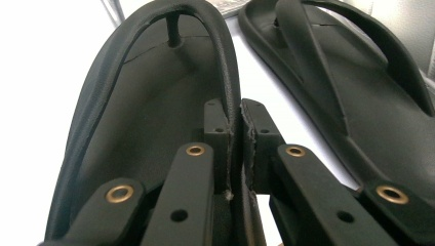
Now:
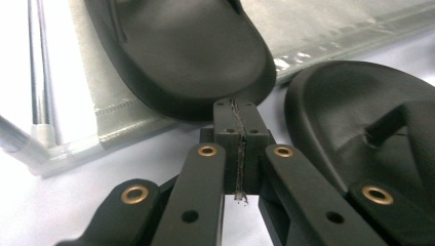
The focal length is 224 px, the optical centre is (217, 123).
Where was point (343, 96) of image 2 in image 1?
[265, 10]
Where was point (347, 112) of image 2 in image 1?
[267, 16]
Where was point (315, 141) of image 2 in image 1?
[250, 25]
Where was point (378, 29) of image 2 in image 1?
out of view
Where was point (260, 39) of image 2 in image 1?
out of view
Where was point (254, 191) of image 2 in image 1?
on the gripper
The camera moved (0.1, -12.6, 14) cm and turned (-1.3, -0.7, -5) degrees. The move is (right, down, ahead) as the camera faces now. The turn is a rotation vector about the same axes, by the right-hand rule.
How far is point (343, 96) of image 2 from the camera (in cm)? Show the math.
Match in image 1: (265, 10)
Lens distortion: small
Without the rotation = (265, 10) rotated by (1.3, 0.7, 5) degrees = (278, 8)
Disparity in y = 8 - 96 = -88 px
Pixels from centre = 8 - 123 = -115 px
Depth = (focal length * move down - pixels from centre * move ahead) / disparity = (224 * (-12.6) - (-115) * 14) / (-88) = (-2822.4 - (-1610)) / (-88) = -1212.4 / (-88) = 13.8 cm
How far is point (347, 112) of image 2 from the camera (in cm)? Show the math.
Match in image 1: (267, 16)
Lens distortion: small
Without the rotation = (267, 16) rotated by (1.3, 0.7, 5) degrees = (280, 14)
Disparity in y = 14 - 112 = -98 px
Pixels from centre = 14 - 123 = -109 px
Depth = (focal length * move down - pixels from centre * move ahead) / disparity = (224 * (-12.6) - (-109) * 14) / (-98) = (-2822.4 - (-1526)) / (-98) = -1296.4 / (-98) = 13.2 cm
